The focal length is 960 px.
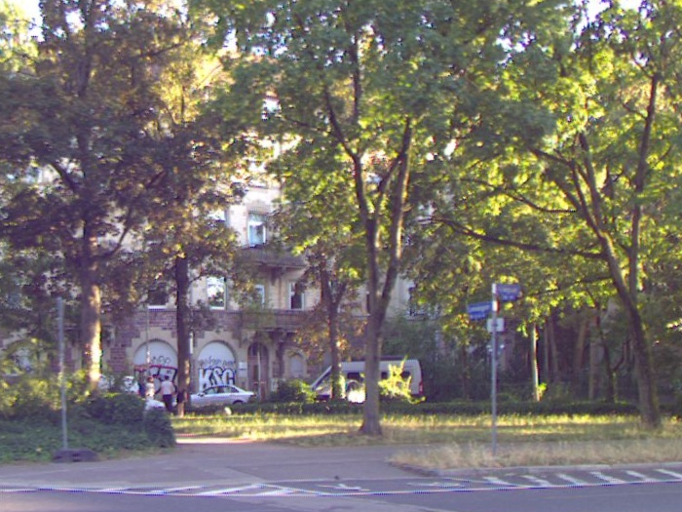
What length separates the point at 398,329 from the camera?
56.3 metres

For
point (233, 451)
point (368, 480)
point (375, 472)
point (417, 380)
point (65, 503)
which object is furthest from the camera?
point (417, 380)

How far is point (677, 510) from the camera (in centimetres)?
1278

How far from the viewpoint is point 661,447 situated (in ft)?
74.4

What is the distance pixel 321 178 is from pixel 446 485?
8.49 m

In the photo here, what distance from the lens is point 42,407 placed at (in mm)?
20580

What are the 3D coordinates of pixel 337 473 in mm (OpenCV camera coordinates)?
(-59, 3701, 17166)

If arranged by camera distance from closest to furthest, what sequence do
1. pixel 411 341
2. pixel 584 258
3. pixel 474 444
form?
pixel 474 444 < pixel 584 258 < pixel 411 341

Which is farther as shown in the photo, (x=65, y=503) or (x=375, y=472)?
(x=375, y=472)

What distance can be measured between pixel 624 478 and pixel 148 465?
327 inches

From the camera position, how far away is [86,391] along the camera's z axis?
22.6 m

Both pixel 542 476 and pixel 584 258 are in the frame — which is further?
pixel 584 258

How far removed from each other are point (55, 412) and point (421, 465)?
841 cm

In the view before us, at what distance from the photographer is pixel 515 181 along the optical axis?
3611 centimetres

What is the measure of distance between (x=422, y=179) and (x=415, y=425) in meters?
6.50

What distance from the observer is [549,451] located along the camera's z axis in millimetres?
21165

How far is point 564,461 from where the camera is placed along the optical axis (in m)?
20.2

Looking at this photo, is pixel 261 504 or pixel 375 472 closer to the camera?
pixel 261 504

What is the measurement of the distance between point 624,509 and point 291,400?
26.0 meters

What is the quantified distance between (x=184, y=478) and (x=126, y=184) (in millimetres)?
7627

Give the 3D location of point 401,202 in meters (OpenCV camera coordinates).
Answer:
(1.63, -1.45, 29.52)

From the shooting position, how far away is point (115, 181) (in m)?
21.0

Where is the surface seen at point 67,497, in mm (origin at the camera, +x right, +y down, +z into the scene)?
(-3675, 3134, 12427)
